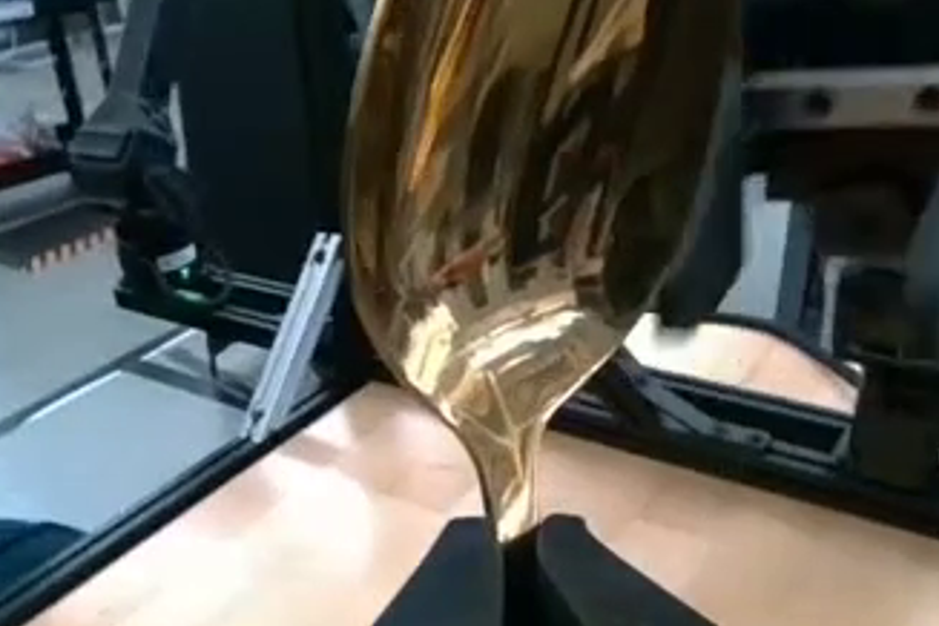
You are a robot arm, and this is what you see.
[request] how far to strafe and how far to raise or lower to aim at the gold bowl near [549, 133]
Use a full sentence.
[reply] Getting the TCP in line with the gold bowl near [549, 133] takes 0.2 cm to the right and 4.9 cm up.
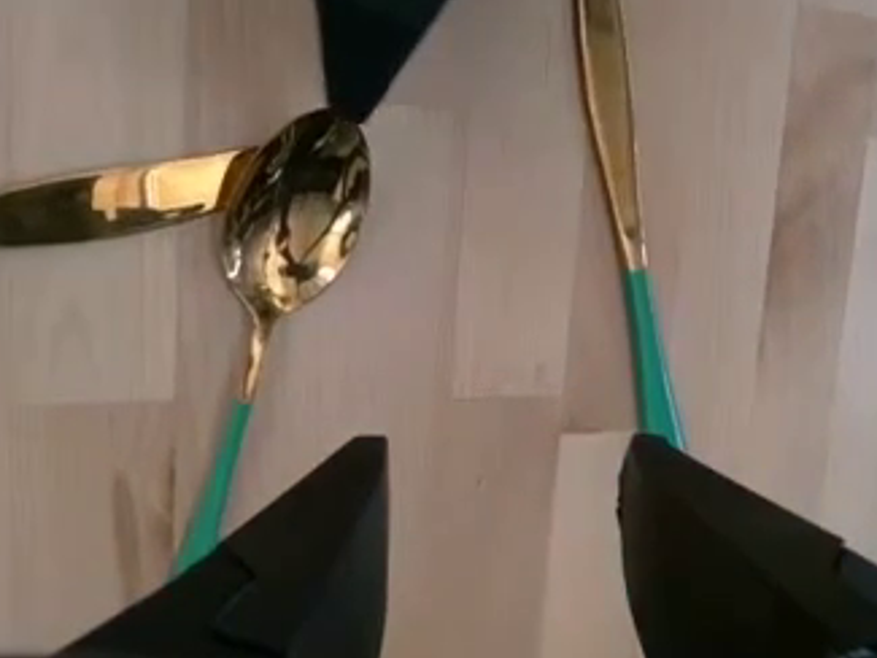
[request] how far to strafe and how far to raise or lower to aim at the knife near [31, 208]
Use a full sentence.
[reply] Getting the TCP in line with the knife near [31, 208] takes 12.5 cm to the left and 0.0 cm up.
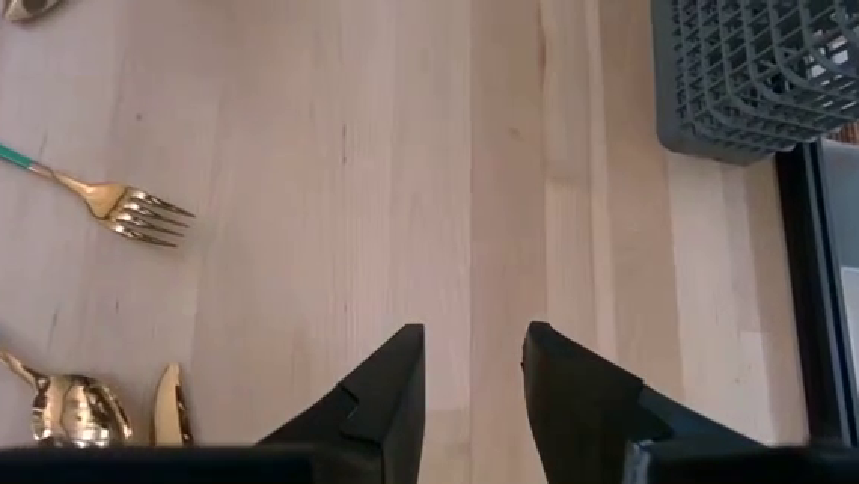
[request] how far to strafe and how far to raise or lower to aim at the fork near [115, 204]
Use a full sentence.
[reply] Getting the TCP in line with the fork near [115, 204] takes 16.0 cm to the left and 0.5 cm up.
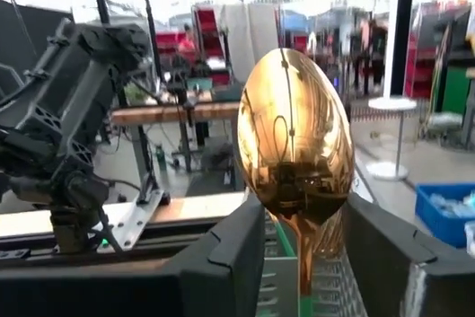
[request] how far to strafe and how far to raise or lower to aim at the upright gold spoon near [294, 143]
Use a full sentence.
[reply] Getting the TCP in line with the upright gold spoon near [294, 143] takes 0.5 cm to the left and 2.9 cm up.
